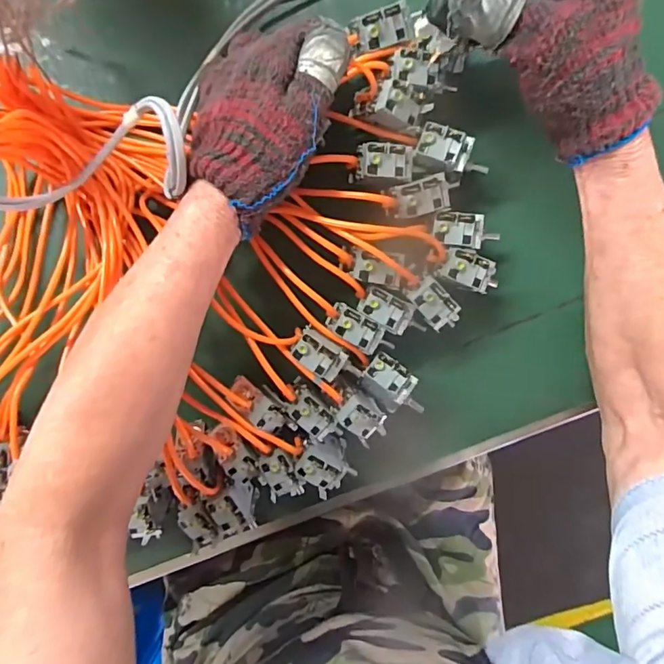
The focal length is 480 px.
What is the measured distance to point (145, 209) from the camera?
0.371 m

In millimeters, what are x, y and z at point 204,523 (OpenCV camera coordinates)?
(-100, 150, 375)

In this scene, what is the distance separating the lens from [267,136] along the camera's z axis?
294 millimetres

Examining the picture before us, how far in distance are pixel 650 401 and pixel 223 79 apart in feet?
1.177

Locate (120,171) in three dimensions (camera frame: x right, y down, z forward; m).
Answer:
(-0.165, -0.125, 0.374)

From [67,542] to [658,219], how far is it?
388mm

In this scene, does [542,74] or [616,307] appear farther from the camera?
[616,307]

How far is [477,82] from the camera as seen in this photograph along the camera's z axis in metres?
0.367

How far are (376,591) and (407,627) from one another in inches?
3.50

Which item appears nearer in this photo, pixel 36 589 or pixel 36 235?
pixel 36 589

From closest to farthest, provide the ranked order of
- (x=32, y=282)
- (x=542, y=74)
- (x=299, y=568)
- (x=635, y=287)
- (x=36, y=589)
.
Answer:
(x=36, y=589)
(x=542, y=74)
(x=635, y=287)
(x=32, y=282)
(x=299, y=568)

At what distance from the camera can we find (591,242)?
33.1cm

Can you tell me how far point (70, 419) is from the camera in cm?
25.0

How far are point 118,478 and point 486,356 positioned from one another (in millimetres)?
297

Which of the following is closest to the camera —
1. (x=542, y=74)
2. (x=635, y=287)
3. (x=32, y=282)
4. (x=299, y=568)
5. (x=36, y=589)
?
(x=36, y=589)

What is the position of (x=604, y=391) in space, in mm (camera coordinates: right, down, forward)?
(203, 45, 357)

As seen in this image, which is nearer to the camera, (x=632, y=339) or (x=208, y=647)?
(x=632, y=339)

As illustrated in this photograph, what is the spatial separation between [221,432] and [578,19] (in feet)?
1.171

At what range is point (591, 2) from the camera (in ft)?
0.851

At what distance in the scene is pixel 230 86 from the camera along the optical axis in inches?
11.91

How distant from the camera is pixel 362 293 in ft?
1.193

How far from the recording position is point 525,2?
10.46 inches

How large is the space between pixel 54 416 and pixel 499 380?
333mm
